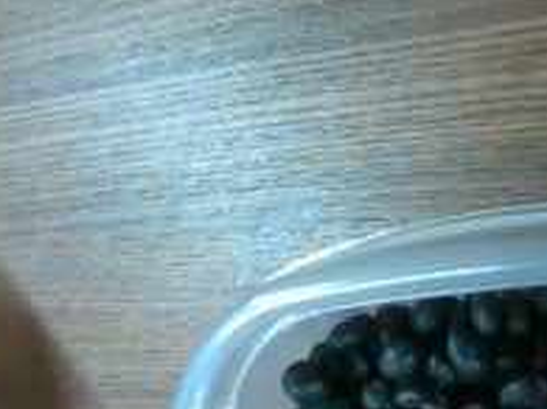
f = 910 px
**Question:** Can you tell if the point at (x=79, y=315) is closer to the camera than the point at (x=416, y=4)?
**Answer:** No

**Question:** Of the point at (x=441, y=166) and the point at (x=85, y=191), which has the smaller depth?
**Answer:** point at (x=441, y=166)

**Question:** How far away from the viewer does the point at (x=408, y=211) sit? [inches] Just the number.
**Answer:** 9.7

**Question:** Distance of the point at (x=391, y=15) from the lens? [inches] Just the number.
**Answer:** 9.6

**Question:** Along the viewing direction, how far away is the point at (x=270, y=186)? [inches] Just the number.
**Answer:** 10.7

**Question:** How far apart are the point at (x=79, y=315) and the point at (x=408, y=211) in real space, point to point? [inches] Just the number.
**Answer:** 5.0

